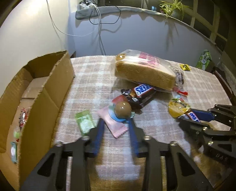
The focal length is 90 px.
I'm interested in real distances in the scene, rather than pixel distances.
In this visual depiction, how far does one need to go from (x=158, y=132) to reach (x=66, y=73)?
0.183m

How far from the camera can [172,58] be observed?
0.604 meters

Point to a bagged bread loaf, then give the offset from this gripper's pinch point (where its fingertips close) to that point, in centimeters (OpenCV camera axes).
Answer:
(144, 70), offset (4.3, -7.6, 0.0)

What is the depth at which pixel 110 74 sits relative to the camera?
0.190 metres

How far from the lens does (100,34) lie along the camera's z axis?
0.499 m

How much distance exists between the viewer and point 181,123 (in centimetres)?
11.4

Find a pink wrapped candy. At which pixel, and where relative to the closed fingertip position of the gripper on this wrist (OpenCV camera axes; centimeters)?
[113, 122], offset (-0.4, 0.0, -0.9)

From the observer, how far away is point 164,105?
145mm

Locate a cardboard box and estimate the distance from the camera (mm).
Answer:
[48,94], 96 mm

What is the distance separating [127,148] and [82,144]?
2.41 inches

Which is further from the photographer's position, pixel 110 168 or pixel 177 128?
pixel 177 128

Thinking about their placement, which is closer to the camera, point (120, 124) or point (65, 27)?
point (120, 124)

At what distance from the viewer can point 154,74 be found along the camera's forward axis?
0.128 meters

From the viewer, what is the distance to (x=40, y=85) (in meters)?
0.163

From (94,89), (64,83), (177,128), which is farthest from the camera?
(94,89)

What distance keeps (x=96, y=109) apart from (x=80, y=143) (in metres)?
0.073

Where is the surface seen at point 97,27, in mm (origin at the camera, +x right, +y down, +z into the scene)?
(-126, -462, 453)

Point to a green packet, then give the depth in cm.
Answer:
(85, 124), 12.0 cm

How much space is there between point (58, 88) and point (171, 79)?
17.7 centimetres

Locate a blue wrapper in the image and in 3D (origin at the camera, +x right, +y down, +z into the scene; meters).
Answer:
(122,109), at (0.008, 0.016, 0.119)

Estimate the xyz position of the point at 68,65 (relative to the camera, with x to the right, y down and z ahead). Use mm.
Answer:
(-92, -62, 149)

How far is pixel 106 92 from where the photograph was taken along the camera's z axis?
6.26 inches
